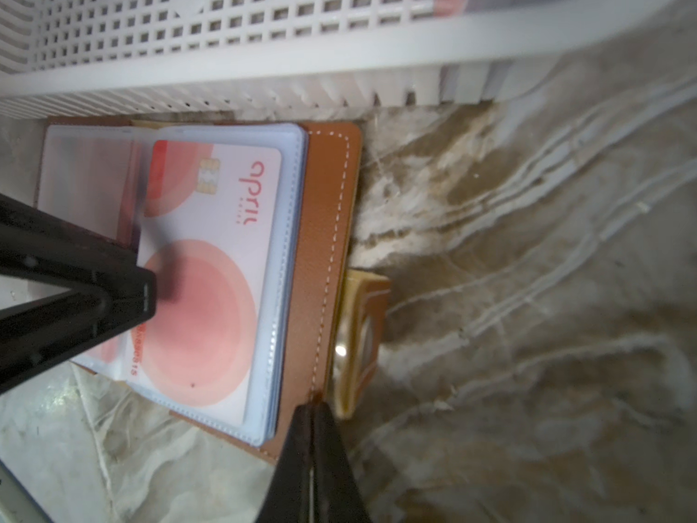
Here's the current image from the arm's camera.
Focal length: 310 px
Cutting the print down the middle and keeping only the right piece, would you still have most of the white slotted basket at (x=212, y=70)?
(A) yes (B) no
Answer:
B
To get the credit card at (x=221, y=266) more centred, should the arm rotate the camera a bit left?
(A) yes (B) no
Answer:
A
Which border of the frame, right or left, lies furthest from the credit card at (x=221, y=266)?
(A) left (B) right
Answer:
B
